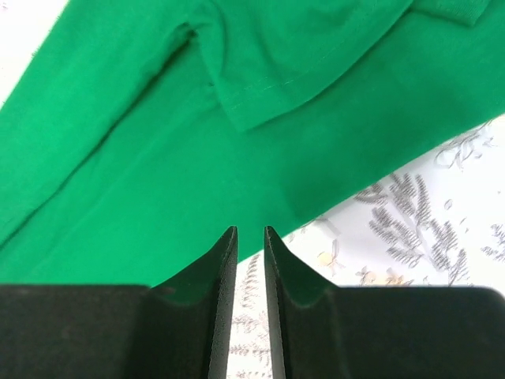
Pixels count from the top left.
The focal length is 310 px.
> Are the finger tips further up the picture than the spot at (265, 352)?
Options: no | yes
yes
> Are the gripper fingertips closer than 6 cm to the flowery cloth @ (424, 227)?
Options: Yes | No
No
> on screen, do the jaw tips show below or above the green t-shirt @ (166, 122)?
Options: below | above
below
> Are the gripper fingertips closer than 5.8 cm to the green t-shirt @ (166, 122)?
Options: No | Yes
No
